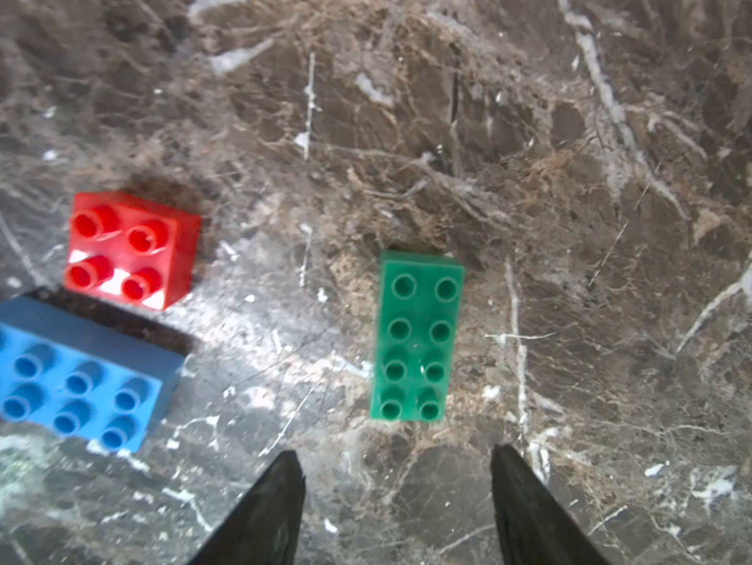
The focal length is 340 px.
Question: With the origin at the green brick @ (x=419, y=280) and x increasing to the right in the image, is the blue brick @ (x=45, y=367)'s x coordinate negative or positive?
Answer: negative

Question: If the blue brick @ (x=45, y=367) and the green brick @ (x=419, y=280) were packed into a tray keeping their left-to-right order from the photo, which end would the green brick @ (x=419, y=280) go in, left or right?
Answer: right

